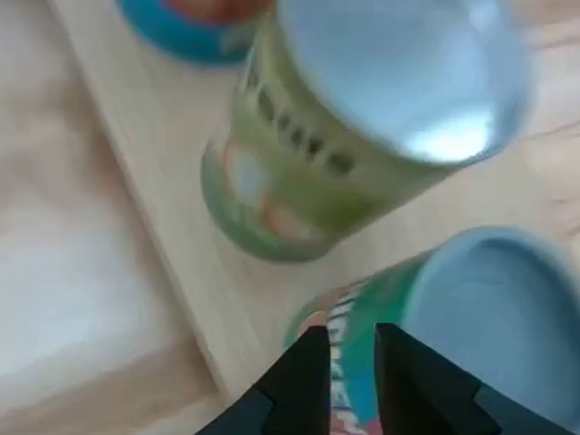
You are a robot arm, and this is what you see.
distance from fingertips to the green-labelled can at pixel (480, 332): 4.3 centimetres
